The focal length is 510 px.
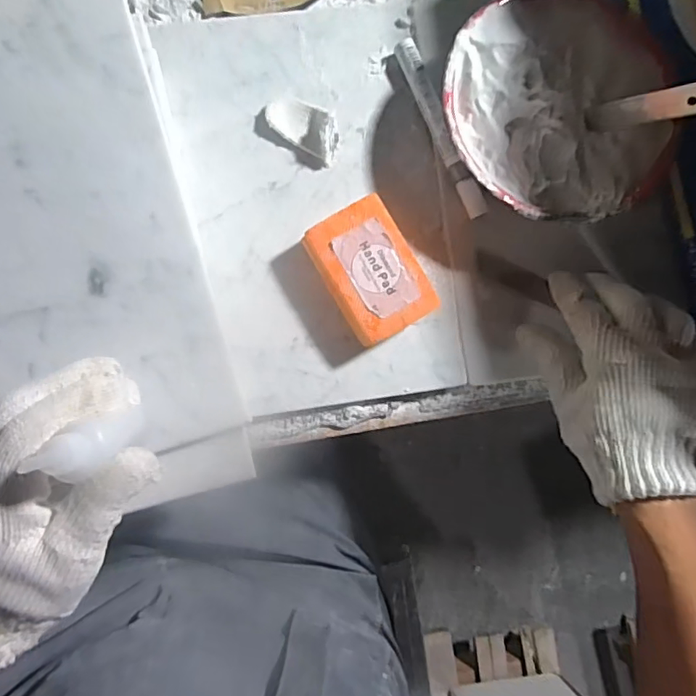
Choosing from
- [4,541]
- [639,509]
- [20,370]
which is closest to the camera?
[4,541]

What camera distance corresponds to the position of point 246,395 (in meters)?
0.36

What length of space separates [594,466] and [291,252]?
24.2 cm

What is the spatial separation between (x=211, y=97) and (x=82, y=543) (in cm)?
31.6

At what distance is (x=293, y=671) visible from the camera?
34.3 centimetres

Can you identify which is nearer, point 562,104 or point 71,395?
point 71,395

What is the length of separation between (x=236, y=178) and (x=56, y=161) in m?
0.13

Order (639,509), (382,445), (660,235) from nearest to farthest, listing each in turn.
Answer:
(639,509), (660,235), (382,445)

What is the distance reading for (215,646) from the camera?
1.146 ft

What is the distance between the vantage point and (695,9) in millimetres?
372

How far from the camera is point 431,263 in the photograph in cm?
39.9

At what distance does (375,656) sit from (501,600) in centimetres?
90.2

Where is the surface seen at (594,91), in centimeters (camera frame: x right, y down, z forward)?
(16.5, -17.9, 37.4)

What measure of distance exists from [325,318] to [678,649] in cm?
27.6

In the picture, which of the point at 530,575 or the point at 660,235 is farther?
the point at 530,575

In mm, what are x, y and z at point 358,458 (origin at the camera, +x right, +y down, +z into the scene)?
(9, 243, 1188)

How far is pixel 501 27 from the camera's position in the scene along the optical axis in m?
0.36

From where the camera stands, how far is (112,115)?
0.29 meters

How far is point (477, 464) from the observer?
125.1cm

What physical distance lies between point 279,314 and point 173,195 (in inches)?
4.61

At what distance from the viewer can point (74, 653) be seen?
1.182 ft

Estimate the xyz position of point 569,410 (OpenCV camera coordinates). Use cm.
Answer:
(14.2, 3.9, 37.3)

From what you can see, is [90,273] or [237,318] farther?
[237,318]
